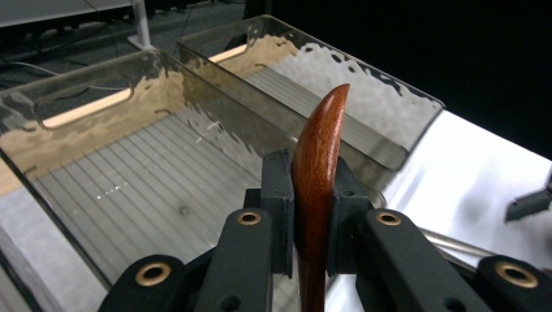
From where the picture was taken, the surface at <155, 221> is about 23.5 centimeters away.
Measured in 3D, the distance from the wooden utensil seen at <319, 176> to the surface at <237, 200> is 19.0 centimeters.
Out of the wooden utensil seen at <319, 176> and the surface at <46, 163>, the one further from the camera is the surface at <46, 163>.
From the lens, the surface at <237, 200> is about 26.2 centimeters away.
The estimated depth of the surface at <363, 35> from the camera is 103.2 centimeters.
